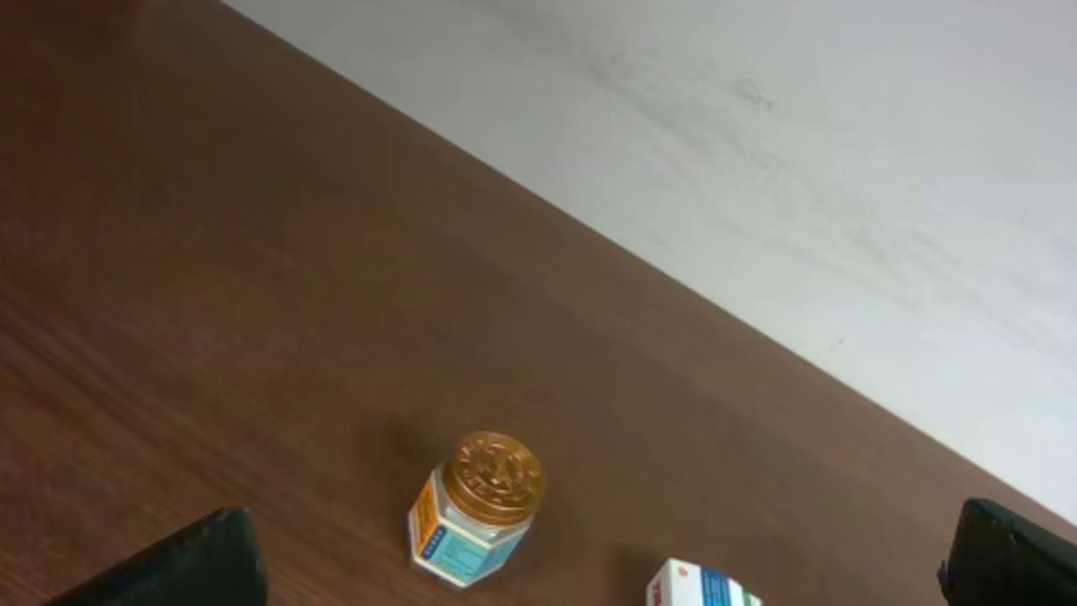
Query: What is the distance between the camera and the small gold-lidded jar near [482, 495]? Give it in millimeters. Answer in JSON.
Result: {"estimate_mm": 272}
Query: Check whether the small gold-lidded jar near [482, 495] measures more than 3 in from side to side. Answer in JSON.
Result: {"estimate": false}
